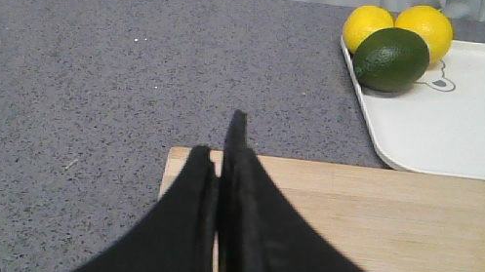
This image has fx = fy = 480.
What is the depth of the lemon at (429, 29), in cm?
55.6
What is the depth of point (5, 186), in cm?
35.9
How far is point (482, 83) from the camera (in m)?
0.559
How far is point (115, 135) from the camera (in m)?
0.420
